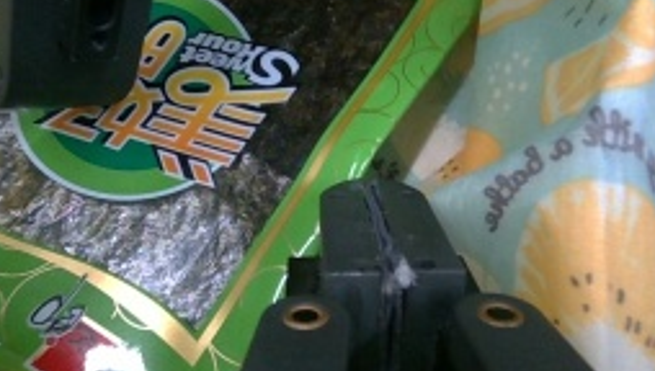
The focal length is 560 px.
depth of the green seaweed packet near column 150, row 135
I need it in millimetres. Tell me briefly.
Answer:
Roughly 114 millimeters from the viewpoint.
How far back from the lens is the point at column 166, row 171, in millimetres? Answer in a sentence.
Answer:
I'd say 112 millimeters.
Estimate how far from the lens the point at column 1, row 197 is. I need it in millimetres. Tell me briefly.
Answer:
108 millimeters or so.
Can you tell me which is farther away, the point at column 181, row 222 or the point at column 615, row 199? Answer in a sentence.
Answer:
The point at column 181, row 222 is deeper.
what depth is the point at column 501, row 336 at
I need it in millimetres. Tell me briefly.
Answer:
Depth: 62 millimeters.
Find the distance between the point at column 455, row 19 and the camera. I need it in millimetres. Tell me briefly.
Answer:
Roughly 126 millimeters.
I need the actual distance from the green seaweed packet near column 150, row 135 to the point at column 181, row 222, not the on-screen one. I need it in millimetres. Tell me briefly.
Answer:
About 20 millimeters, straight-line.
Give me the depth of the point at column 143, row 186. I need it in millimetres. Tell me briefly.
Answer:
Roughly 110 millimeters.
